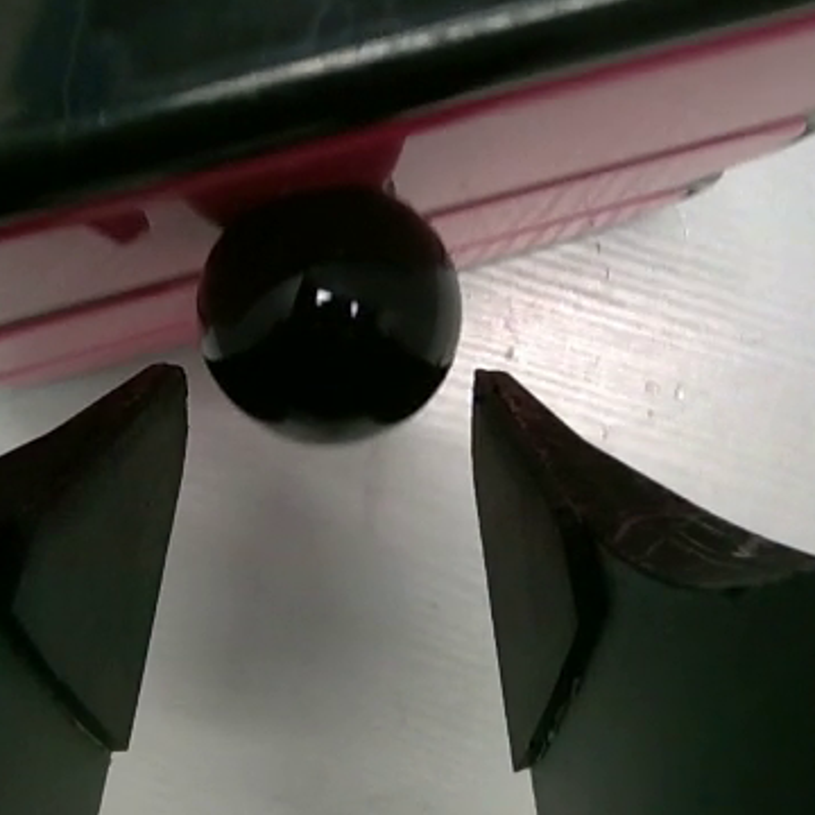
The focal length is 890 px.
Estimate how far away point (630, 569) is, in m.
0.065
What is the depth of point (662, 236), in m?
0.257
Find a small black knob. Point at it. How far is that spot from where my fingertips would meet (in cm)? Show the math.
Where the fingertips would meet: at (324, 389), depth: about 14.9 cm
Small black knob: at (331, 286), depth: about 9.2 cm
Forward = object depth - fingertip depth = 9.2 - 14.9 = -5.7 cm
Right of the fingertips: about 0.3 cm
Down from the fingertips: about -1.7 cm
Total distance = sqrt(forward^2 + right^2 + down^2) = sqrt((-5.7)^2 + 0.3^2 + (-1.7)^2) = 6.0 cm
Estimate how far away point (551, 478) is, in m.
0.095
